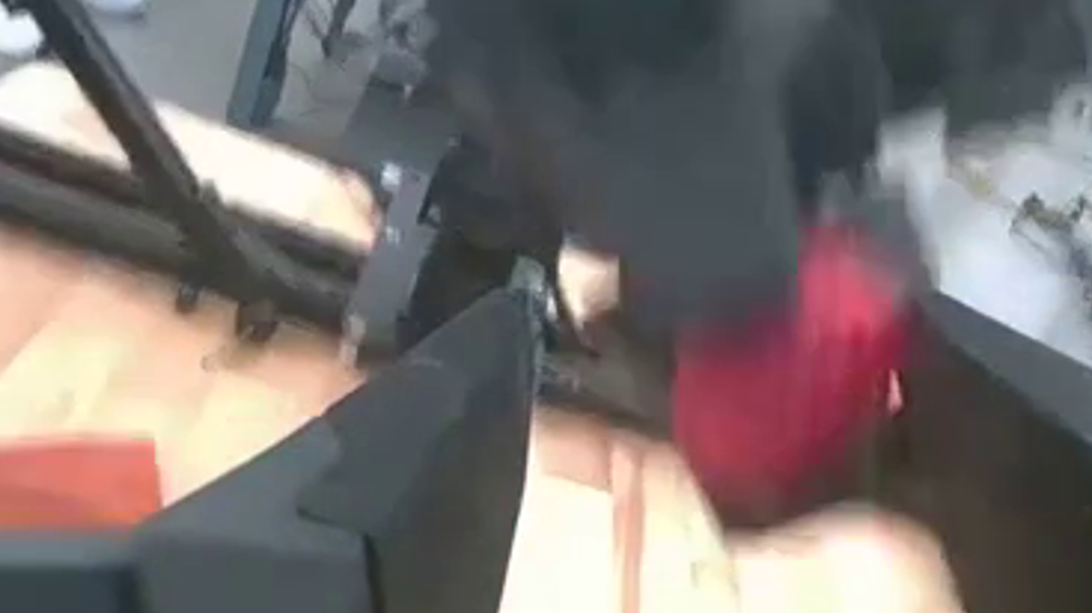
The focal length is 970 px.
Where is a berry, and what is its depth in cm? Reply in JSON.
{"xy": [801, 370], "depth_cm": 10.2}
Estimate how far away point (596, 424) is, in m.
0.619
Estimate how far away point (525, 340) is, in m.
0.095
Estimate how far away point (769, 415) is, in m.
0.102
